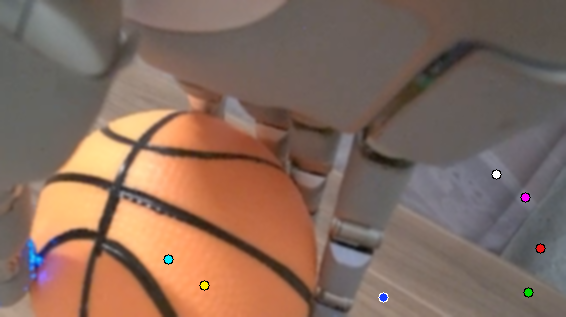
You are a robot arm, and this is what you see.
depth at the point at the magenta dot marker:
0.483 m.
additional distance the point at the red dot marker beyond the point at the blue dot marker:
0.267 m.
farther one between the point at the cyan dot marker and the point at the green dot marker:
The point at the green dot marker.
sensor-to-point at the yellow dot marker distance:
0.101 m.
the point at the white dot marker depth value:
0.471 m.
